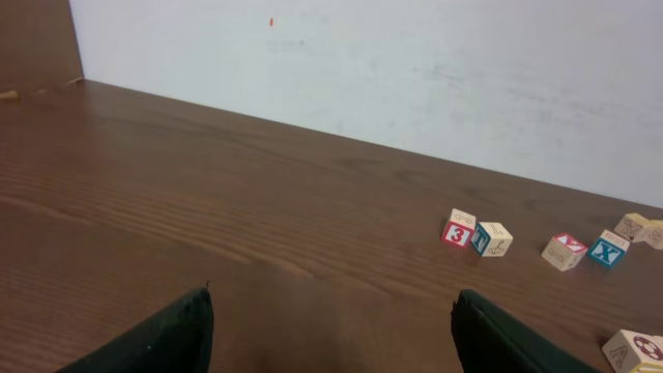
1. What's the forward offset of the red-faced cube seen at (461, 223) from the fingertips along the tool axis (cm)? A rough figure will do.
26 cm.
2. The gripper needs to line up with the red-faced cube seen at (461, 223); what side-to-side move does that take (cm)? A rough figure will do.
Right by 15 cm.
